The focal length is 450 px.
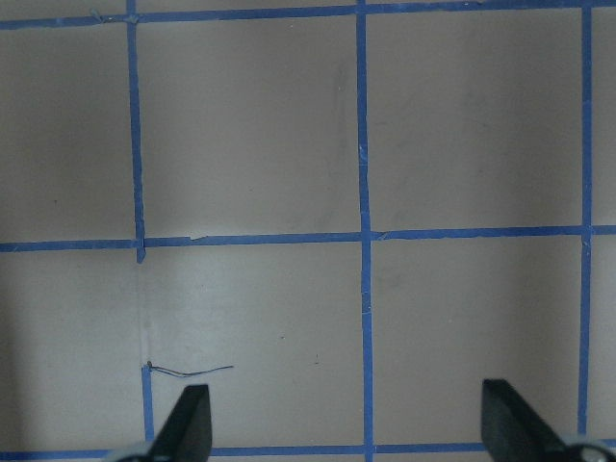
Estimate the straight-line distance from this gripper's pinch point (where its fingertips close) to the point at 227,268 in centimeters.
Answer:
34.8

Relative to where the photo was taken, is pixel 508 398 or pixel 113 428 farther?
pixel 113 428

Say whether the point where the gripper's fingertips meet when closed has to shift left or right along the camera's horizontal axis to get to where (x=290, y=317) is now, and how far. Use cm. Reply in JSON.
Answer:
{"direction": "left", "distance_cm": 3.4}

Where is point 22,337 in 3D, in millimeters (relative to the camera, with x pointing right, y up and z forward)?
(-323, -120, 501)

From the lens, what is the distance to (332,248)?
0.489 meters

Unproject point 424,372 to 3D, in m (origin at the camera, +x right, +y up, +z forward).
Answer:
(0.128, -0.158, 0.497)

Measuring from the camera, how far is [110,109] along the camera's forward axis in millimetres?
482

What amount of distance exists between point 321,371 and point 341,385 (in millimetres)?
27

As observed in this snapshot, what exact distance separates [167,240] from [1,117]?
0.225 meters

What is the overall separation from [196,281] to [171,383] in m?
0.120

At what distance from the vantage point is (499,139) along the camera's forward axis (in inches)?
18.87

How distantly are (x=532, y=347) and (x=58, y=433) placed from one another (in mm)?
543

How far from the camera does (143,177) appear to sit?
487 mm

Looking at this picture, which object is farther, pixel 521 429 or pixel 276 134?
pixel 276 134

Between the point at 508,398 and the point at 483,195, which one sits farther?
the point at 483,195

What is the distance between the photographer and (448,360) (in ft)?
1.627

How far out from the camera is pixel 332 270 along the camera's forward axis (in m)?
0.491

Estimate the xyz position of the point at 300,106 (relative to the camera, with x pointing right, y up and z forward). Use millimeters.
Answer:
(-10, 134, 479)

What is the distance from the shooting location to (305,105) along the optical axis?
47.9cm

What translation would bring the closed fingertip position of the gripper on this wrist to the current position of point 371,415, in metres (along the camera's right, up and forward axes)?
(0.057, -0.149, 0.342)

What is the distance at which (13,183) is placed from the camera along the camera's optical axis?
489mm

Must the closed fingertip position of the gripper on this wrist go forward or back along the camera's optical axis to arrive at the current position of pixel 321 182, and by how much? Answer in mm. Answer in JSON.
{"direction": "forward", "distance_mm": 325}

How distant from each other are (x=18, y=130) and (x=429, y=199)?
45.3cm

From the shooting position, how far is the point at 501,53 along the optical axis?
1.552 feet

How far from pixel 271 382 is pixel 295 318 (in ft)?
0.255
